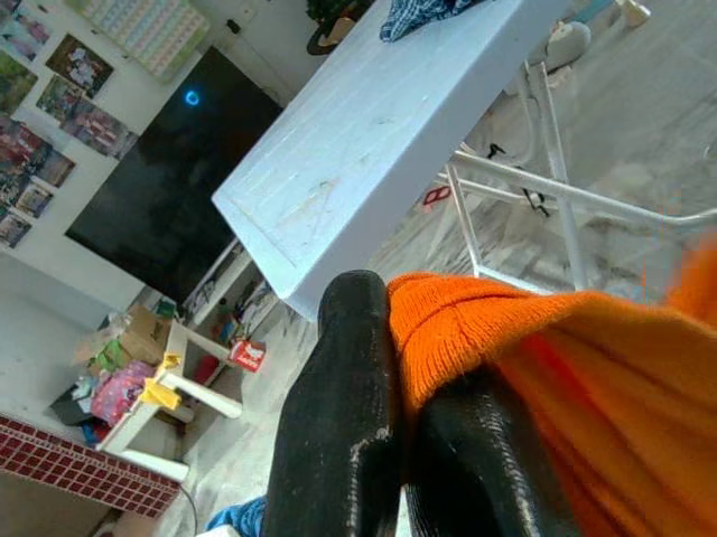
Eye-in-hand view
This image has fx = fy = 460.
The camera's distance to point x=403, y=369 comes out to six centimetres.
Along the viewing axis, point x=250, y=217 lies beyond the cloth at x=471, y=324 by sixty-two centimetres.
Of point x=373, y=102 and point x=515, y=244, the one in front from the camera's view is point x=373, y=102.
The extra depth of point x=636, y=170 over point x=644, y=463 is one hundred two centimetres.
